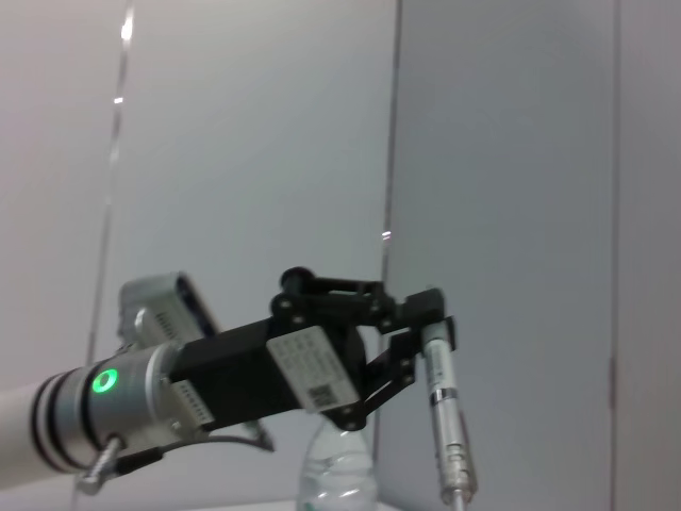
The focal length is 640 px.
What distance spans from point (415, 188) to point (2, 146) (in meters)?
0.53

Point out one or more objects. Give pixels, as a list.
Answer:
- pen (447, 421)

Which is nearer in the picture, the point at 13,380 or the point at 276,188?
the point at 13,380

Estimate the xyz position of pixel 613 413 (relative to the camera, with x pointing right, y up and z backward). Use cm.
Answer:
(25.2, -14.9, -61.7)

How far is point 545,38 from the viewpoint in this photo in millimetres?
746

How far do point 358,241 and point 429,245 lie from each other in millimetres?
118

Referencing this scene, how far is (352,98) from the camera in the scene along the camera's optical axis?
3.174 ft

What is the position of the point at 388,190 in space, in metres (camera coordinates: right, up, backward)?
(0.063, 0.103, -0.987)

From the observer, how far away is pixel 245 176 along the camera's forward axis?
0.88m

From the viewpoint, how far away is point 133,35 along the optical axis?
2.693 ft

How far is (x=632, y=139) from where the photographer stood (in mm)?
634

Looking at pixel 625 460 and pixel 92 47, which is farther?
pixel 92 47

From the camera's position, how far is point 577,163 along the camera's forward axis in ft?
2.26

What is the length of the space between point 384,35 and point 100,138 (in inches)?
18.15

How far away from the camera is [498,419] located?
74.2cm

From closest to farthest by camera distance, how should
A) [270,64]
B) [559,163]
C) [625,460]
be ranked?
[625,460]
[559,163]
[270,64]

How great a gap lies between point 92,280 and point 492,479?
522 mm

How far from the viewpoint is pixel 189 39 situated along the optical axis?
85.4 cm
